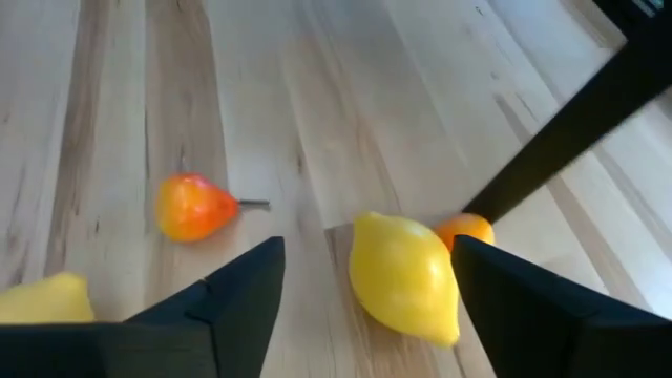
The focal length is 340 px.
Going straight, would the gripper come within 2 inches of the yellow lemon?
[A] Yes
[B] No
A
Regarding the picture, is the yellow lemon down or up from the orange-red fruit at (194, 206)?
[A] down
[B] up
A
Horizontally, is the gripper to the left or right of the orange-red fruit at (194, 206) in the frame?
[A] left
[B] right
B
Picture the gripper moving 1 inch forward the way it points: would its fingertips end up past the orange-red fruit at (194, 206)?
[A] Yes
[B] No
B
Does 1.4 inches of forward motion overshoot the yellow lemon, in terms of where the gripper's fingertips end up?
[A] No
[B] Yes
B
